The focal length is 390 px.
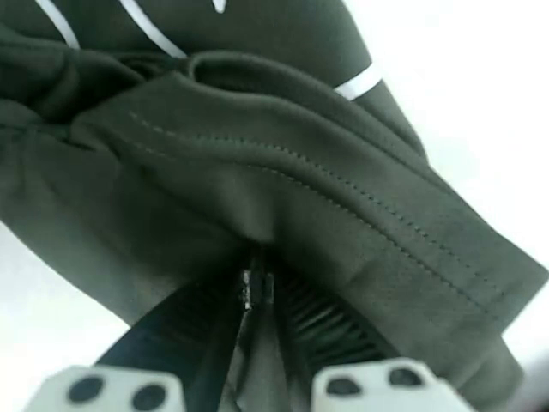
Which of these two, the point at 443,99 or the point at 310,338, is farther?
the point at 443,99

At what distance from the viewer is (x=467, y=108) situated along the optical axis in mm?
114

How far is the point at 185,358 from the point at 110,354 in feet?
0.05

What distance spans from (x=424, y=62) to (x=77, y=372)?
4.45 inches

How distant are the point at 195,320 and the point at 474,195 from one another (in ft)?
0.30

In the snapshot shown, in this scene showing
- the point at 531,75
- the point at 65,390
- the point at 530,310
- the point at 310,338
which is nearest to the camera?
the point at 65,390

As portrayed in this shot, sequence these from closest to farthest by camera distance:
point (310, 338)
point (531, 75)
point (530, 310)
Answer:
point (310, 338)
point (531, 75)
point (530, 310)

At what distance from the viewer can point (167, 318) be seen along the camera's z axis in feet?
0.31

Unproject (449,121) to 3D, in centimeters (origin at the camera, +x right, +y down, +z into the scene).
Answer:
(5.0, -2.5, 11.6)

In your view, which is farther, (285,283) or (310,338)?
(285,283)

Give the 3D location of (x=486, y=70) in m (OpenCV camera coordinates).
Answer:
(0.058, -0.039, 0.111)

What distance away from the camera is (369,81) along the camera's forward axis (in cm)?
11.2

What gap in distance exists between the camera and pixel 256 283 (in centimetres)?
12.1

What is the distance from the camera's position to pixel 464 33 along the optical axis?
107mm

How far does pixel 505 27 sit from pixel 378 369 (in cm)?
9.7

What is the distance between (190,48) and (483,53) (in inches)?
3.28

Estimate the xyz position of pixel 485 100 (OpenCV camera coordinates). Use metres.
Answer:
(0.059, -0.031, 0.114)

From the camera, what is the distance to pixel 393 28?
10.7 cm

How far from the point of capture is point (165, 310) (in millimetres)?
99

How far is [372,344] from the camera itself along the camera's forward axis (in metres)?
0.09

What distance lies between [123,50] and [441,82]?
0.09 metres

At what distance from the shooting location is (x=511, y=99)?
0.373 feet
